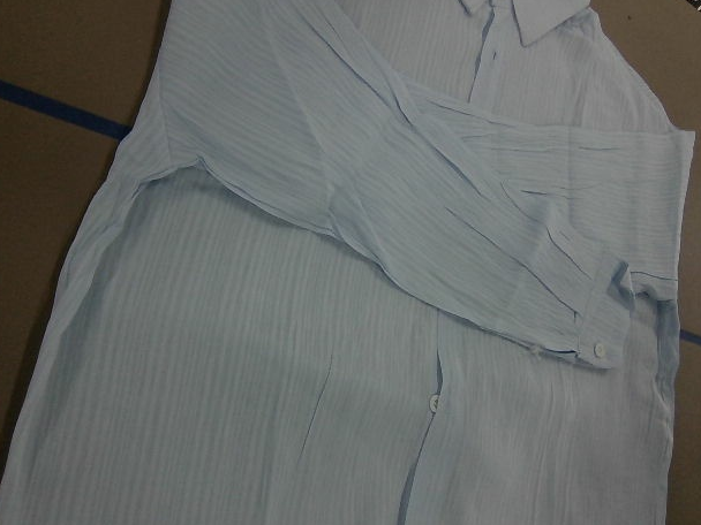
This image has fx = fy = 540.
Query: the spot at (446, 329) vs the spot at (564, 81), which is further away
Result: The spot at (564, 81).
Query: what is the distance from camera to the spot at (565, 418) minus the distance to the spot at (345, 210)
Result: About 2.9 inches.
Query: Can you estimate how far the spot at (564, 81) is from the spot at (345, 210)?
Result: About 11.1 inches.
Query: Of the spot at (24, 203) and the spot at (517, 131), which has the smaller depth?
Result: The spot at (24, 203).
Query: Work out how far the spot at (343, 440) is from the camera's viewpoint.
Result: About 14.0 inches.
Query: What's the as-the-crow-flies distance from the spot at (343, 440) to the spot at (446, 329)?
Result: About 4.6 inches.
